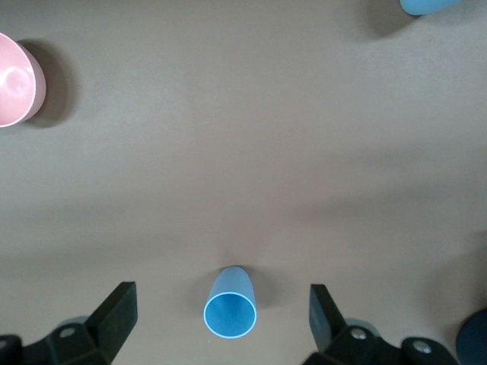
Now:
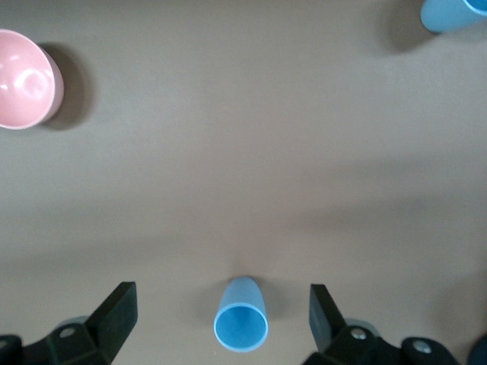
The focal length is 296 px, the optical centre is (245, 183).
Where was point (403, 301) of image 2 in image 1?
[392, 285]
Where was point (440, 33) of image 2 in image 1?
[420, 15]
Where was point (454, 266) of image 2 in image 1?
[441, 249]
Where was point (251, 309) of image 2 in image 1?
[240, 297]
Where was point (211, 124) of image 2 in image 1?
[195, 116]
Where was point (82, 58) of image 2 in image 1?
[63, 54]
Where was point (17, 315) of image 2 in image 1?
[13, 311]
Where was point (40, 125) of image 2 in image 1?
[24, 123]
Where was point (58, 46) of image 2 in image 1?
[38, 43]
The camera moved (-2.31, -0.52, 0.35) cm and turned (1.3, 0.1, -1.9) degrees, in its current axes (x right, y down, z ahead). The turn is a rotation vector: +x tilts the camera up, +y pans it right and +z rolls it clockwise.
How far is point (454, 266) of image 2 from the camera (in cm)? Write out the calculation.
In image 1: (441, 249)
Lens distortion: small
Corrected for the turn = (441, 249) rotated by (-1.3, -0.1, 1.9) degrees = (439, 263)
Disparity in x = 439 - 454 = -15 px
Pixels from centre = 439 - 245 = 194 px
Depth = (focal length × move right - pixels from centre × move ahead) / disparity = (296 × (-2.31) - 194 × 0.35) / (-15) = (-683.76 - 67.9) / (-15) = -751.66 / (-15) = 50.1 cm
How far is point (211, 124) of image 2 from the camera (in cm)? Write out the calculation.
In image 1: (195, 116)
Lens distortion: small
Corrected for the turn = (195, 116) rotated by (-1.3, -0.1, 1.9) degrees = (197, 121)
Disparity in x = 197 - 211 = -14 px
Pixels from centre = 197 - 245 = -48 px
Depth = (focal length × move right - pixels from centre × move ahead) / disparity = (296 × (-2.31) - (-48) × 0.35) / (-14) = (-683.76 - (-16.8)) / (-14) = -666.96 / (-14) = 47.6 cm
